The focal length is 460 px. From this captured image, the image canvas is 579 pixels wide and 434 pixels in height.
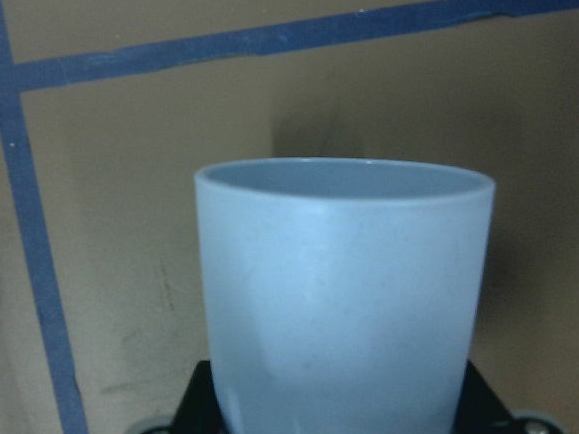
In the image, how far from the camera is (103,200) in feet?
0.560

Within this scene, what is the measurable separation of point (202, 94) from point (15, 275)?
0.320ft

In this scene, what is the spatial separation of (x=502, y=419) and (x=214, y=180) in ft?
0.352

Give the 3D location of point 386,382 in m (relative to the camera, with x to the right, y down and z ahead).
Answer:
(0.024, 0.041, 0.114)

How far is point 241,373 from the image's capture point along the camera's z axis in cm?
12.1

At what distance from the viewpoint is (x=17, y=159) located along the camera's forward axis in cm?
16.9

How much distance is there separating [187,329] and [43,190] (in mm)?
74

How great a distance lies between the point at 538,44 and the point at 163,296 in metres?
0.163

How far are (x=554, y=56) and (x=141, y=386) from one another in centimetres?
19.5

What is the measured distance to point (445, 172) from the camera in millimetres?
161

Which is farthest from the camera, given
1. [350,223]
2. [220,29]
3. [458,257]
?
[220,29]

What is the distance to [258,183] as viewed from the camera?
0.161m

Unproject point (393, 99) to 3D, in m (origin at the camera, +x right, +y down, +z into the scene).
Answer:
(0.037, -0.042, 0.164)

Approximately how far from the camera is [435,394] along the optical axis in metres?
0.122

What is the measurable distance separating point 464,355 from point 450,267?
0.108 feet

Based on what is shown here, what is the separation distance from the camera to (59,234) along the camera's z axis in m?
0.172

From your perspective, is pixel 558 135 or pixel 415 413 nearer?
pixel 415 413

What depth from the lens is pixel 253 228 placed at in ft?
0.349

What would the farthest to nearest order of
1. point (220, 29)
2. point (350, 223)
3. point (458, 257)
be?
point (220, 29), point (458, 257), point (350, 223)

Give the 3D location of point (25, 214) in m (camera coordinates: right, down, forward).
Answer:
(-0.097, -0.001, 0.172)

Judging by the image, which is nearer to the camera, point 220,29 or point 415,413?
point 415,413

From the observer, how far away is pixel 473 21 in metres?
0.160

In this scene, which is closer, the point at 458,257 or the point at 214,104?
the point at 458,257
